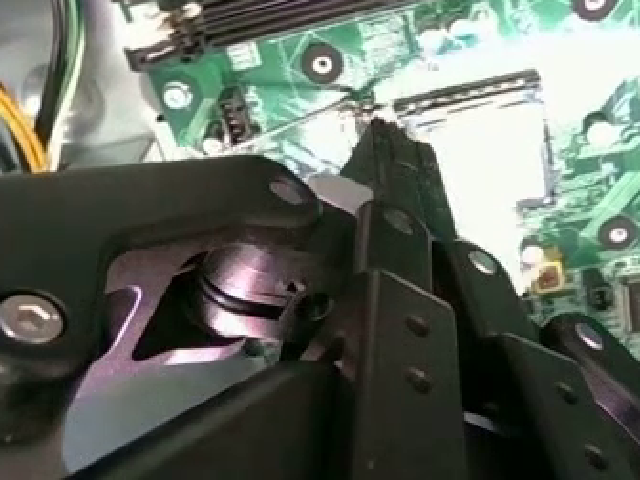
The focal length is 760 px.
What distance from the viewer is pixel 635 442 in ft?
0.348

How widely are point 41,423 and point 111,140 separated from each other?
179 mm

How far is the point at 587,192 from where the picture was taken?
22.9 centimetres

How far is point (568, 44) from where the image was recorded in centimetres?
20.5

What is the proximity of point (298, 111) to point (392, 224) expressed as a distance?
10.8 cm

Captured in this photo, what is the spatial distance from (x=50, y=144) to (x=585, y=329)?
16.1 cm

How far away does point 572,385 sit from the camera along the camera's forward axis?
0.317 feet

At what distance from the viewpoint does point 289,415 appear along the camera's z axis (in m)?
0.080

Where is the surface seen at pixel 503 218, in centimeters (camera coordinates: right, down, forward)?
(5.6, -0.7, 23.1)

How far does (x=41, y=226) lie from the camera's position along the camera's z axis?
84 millimetres

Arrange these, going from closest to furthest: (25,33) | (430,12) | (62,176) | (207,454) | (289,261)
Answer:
(207,454), (62,176), (289,261), (430,12), (25,33)

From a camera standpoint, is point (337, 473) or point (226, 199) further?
point (226, 199)

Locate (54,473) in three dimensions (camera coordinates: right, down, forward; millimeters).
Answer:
(-25, 22, 72)

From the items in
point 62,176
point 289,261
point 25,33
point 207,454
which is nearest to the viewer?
point 207,454

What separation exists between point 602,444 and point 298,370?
0.037 meters

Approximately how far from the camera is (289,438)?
0.077 metres

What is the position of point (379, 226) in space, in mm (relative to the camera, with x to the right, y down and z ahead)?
(9, -2, 118)

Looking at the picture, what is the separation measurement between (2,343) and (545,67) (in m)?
0.177

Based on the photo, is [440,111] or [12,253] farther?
[440,111]

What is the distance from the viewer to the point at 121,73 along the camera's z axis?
22.9 cm

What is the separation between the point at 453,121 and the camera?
0.708 feet

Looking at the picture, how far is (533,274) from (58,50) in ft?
0.510

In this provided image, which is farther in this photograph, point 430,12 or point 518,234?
point 518,234
